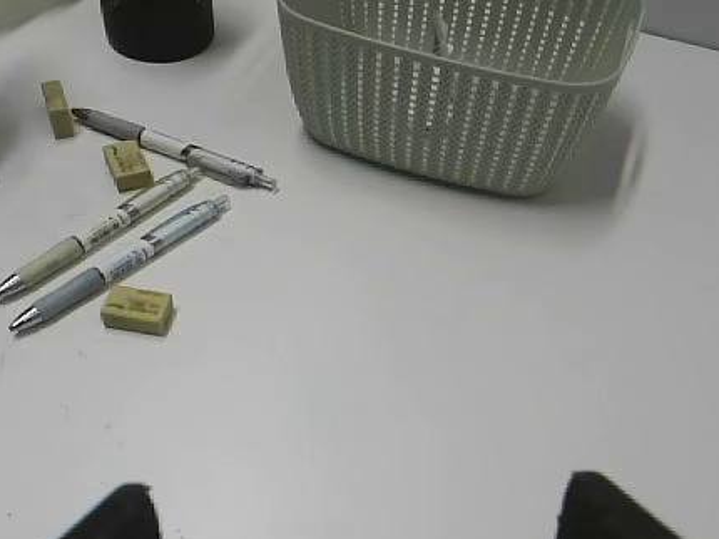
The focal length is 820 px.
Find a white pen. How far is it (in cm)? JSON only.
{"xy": [239, 174], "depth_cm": 50.3}
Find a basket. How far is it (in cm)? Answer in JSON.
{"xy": [474, 92], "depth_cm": 45.4}
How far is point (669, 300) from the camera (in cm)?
46.7
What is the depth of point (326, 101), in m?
0.496
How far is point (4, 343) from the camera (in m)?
0.420
